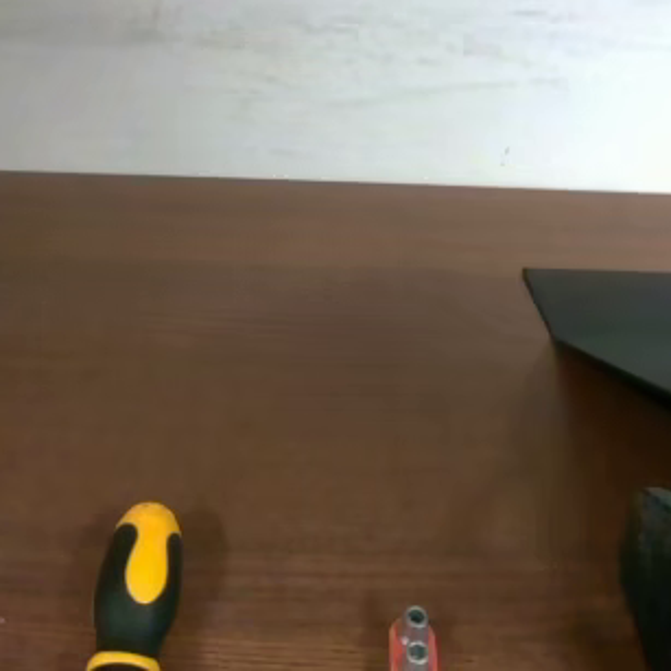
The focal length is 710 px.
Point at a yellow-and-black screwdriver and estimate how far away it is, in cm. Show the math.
Position in the image: (140, 573)
Edges: (96, 584), (179, 592)
Size in the image = sqrt((179 - 96)^2 + (592 - 584)^2) = 83 px
Physical size ≈ 2.9 cm
Depth = focal length * physical size / size in the image = 710 * 2.9 / 83 = 24.8 cm
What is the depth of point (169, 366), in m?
0.399
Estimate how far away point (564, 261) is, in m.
0.511
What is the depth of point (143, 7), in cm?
56.2
